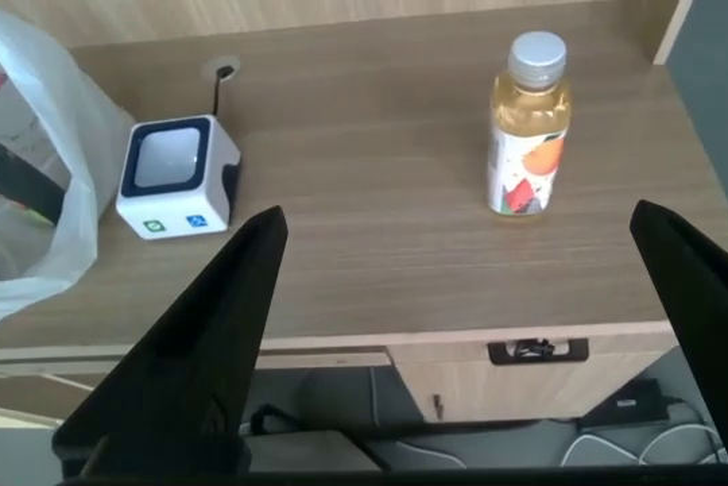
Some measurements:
In the camera image, which way should you move to go from the white barcode scanner at pixel column 178, row 176 toward the yellow juice bottle at pixel column 529, row 130, left or right?
A: right B: left
=> A
Suppose the yellow juice bottle at pixel column 529, row 130 gets bumped leftward in the photo. Does that move it toward the centre?
A: no B: yes
=> B
